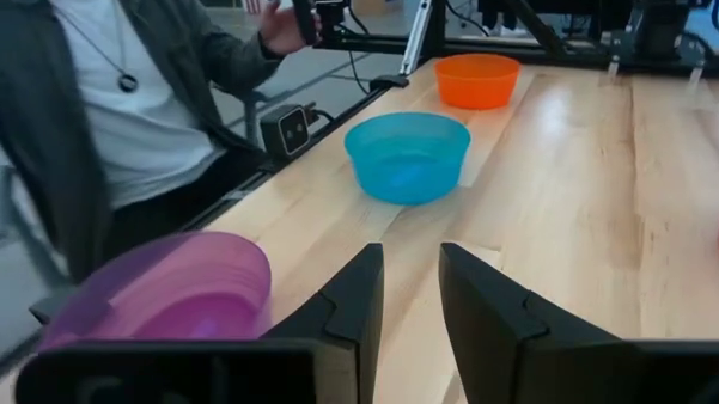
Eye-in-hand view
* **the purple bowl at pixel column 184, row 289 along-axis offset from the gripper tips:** 5.2 in
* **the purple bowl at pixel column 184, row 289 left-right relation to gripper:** left
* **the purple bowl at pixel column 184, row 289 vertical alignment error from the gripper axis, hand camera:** down by 4.1 in
